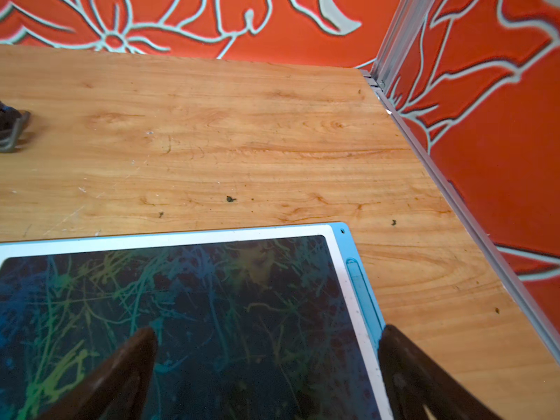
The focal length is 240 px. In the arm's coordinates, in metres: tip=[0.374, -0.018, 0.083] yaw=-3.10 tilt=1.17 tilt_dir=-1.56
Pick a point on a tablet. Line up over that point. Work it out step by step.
Tablet: pixel (257, 305)
Going straight down, the gripper lands at: (260, 366)
Error right in the image ≈ -0.003 m
Error up in the image ≈ 0.033 m
Image right, in the arm's axes = (cos(yaw), sin(yaw)) = (cos(-3.10), sin(-3.10)) = (-0.999, -0.042)
Image up, in the arm's axes = (-sin(yaw), cos(yaw)) = (0.042, -0.999)
Move = error right · image right + error up · image up = -0.003 · (-0.999, -0.042) + 0.033 · (0.042, -0.999) = (0.004, -0.033) m
Goal = tip + move = (0.374, -0.018) + (0.004, -0.033) = (0.378, -0.051) m
Distance to move = √(0.004² + (-0.033)²) = 0.033 m
Lined up to begin with (within 0.02 m)? 0.033 ≥ 0.02, so no
